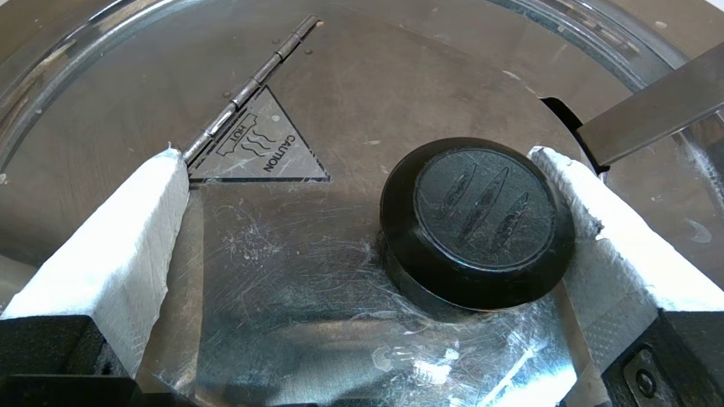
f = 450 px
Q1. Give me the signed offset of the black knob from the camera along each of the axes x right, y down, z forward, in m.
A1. 0.034, 0.005, 0.096

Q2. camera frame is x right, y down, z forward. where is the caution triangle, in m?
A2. -0.017, -0.011, 0.132

